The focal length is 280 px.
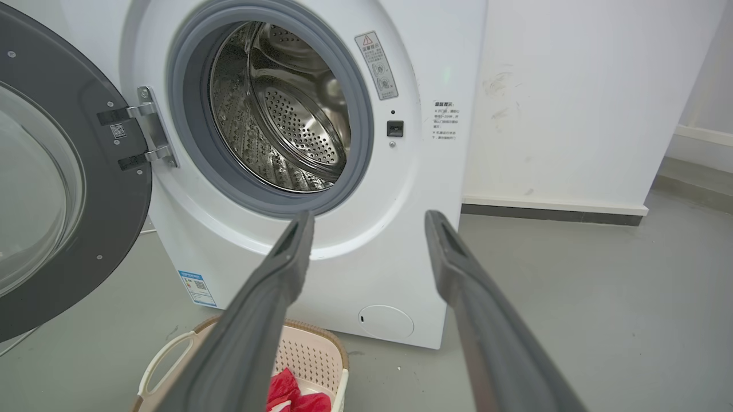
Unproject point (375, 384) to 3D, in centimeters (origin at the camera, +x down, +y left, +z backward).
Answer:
(36.7, -2.6, -57.4)

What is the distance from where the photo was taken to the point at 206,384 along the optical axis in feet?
0.185

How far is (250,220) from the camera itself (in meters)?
0.550

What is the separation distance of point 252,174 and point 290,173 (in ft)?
0.760

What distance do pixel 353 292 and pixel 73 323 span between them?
2.648 ft

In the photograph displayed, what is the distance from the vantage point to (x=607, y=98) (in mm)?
799

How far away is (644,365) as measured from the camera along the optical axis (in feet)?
1.825

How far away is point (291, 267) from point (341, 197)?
0.385m

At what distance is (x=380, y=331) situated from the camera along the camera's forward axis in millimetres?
606

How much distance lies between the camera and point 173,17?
1.288 ft

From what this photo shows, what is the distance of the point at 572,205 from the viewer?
0.952 m

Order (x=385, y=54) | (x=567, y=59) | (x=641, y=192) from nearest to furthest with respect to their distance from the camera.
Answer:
1. (x=385, y=54)
2. (x=567, y=59)
3. (x=641, y=192)

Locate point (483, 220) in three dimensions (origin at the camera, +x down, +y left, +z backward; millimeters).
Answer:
(57, -444, -1047)

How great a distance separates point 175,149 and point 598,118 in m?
1.108

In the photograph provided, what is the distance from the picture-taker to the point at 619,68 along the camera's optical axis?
29.77 inches

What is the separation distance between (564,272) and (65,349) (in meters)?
1.342

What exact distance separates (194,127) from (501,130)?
0.858 meters

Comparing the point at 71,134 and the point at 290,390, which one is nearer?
the point at 71,134

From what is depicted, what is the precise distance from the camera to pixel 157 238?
3.500ft

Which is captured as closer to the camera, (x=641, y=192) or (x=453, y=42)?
(x=453, y=42)

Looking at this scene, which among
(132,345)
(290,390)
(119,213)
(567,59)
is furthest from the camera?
(567,59)

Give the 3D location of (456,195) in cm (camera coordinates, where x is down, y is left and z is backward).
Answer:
(-1.3, -13.3, -40.3)

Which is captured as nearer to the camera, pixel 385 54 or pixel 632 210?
pixel 385 54
